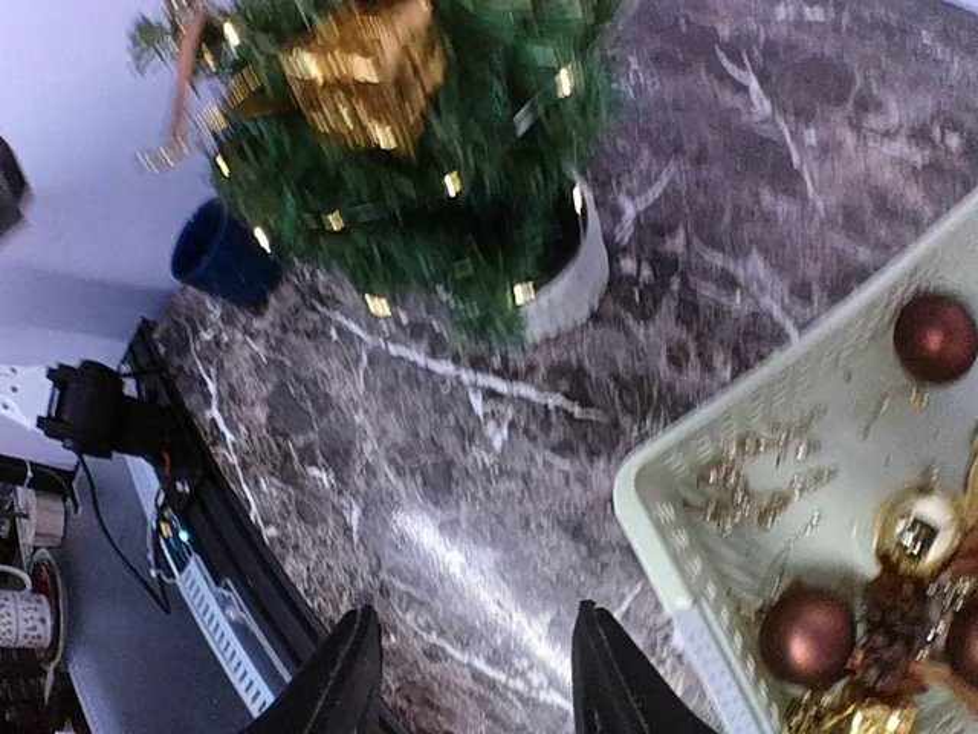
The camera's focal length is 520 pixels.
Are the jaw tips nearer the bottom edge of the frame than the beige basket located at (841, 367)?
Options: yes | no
yes
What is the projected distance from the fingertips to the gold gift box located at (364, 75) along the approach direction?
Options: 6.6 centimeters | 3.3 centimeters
6.6 centimeters
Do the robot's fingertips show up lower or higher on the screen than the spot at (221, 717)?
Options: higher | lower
higher
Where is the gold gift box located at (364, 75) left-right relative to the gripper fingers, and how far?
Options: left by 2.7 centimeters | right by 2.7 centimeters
left by 2.7 centimeters
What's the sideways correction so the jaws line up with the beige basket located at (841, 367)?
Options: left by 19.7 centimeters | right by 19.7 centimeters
right by 19.7 centimeters
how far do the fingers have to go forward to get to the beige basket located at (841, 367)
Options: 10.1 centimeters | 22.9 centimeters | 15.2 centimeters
15.2 centimeters
